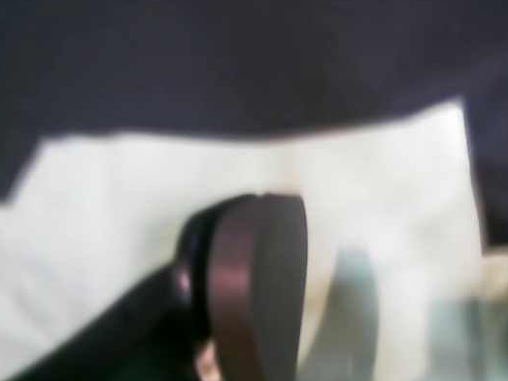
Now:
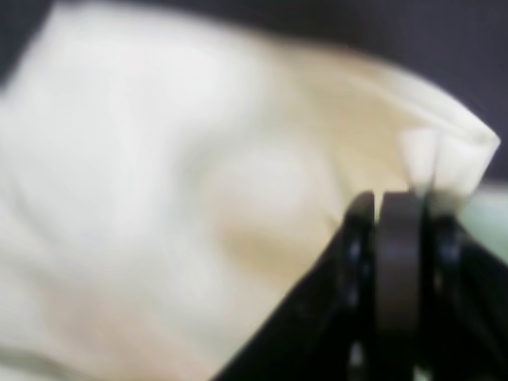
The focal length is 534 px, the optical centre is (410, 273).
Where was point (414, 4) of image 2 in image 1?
[305, 125]
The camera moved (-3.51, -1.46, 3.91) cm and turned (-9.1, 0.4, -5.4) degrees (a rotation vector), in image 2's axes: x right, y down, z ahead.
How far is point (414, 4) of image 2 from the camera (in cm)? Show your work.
Same point in image 1: (305, 125)
Lens distortion: small
Corrected for the turn = (305, 125) rotated by (9.1, -0.4, 5.4) degrees = (314, 18)
Disparity in x = 314 - 414 = -100 px
Pixels from centre = 314 - 410 = -96 px
Depth = (focal length · move right - pixels from centre · move ahead) / disparity = (534 · (-3.51) - (-96) · 3.91) / (-100) = (-1874.34 - (-375.36)) / (-100) = -1498.98 / (-100) = 15.0 cm
